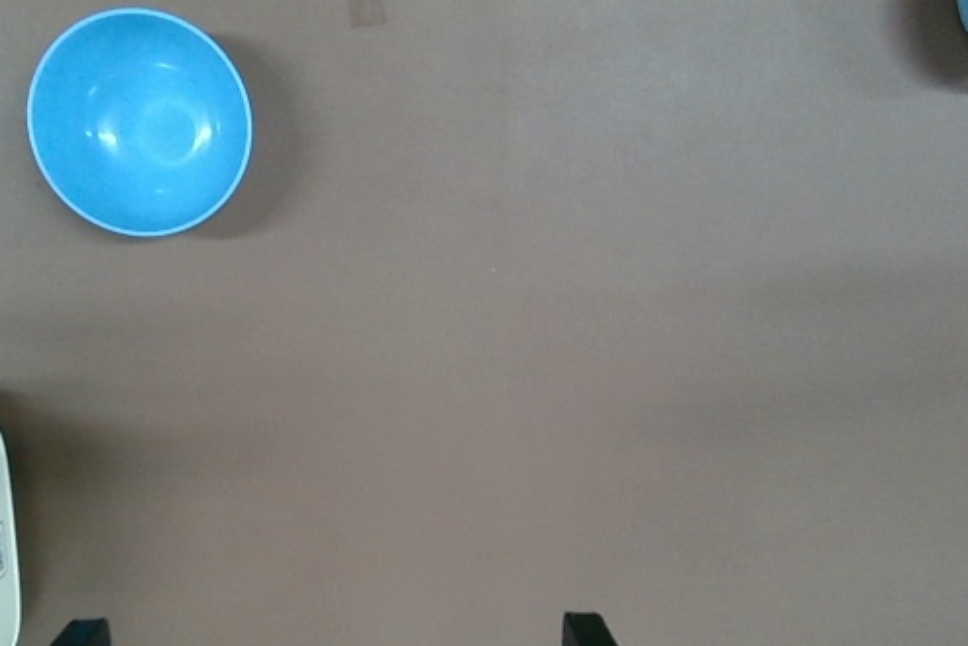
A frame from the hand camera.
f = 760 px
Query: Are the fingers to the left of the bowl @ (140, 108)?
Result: nope
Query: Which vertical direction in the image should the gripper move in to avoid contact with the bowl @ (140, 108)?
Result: down
